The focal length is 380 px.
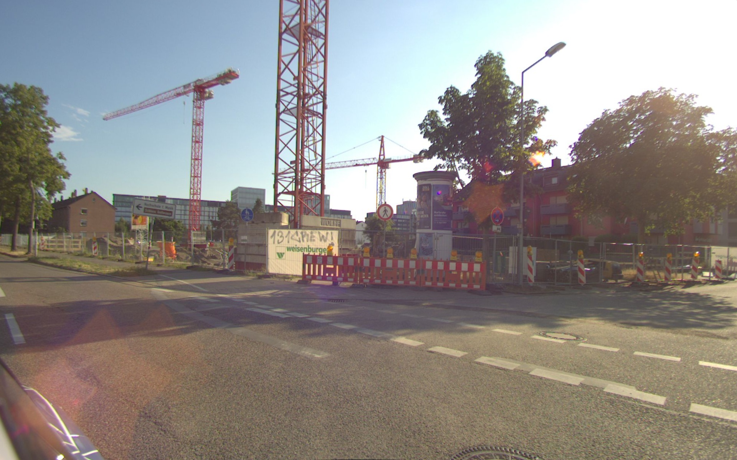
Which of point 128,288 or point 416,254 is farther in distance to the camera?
point 416,254

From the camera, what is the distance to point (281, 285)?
1300 centimetres

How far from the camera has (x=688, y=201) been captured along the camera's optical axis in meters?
23.1

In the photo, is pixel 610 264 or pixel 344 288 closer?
pixel 344 288

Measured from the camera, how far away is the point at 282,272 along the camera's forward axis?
1513cm

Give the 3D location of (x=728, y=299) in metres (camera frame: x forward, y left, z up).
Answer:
(12.93, -12.35, -2.34)

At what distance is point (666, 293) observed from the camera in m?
14.4

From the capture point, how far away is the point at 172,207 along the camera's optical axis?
57.9 feet

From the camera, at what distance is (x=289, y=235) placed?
593 inches

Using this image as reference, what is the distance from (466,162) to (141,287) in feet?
43.9

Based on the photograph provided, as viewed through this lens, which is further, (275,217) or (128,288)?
(275,217)

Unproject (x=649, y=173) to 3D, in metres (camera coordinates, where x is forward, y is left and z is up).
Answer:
(19.97, -14.97, 2.80)

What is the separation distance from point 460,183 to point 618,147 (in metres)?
11.2

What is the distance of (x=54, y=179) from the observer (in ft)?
129

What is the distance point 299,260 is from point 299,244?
0.58 m

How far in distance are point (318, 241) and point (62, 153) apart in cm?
3262

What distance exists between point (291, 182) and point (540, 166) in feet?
39.9

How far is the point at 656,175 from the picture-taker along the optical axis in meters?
18.0

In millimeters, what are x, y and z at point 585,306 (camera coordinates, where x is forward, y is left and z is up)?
(9863, -5737, -1961)

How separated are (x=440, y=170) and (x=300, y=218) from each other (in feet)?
24.6

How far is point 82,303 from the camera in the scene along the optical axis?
8817 millimetres

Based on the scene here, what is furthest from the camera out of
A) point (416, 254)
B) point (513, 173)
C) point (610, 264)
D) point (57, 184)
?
point (57, 184)

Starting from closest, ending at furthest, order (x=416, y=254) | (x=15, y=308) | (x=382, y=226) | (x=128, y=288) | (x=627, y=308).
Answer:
(x=15, y=308), (x=627, y=308), (x=128, y=288), (x=416, y=254), (x=382, y=226)
